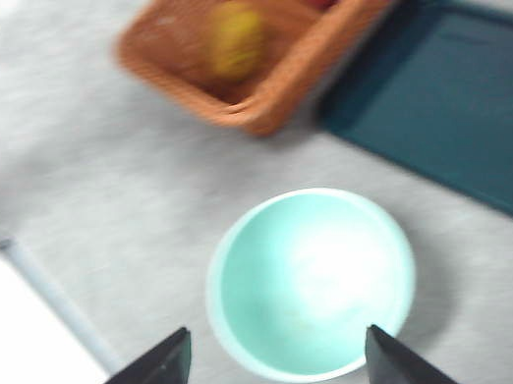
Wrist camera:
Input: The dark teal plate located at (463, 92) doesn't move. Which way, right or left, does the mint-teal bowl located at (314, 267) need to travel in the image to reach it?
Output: Right.
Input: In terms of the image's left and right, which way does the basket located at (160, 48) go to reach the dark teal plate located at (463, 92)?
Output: Right.
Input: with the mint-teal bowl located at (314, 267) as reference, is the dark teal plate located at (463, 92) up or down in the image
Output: Up.
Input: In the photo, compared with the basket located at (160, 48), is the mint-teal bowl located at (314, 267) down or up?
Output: Down.
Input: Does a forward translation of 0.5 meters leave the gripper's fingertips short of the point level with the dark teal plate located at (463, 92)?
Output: No.
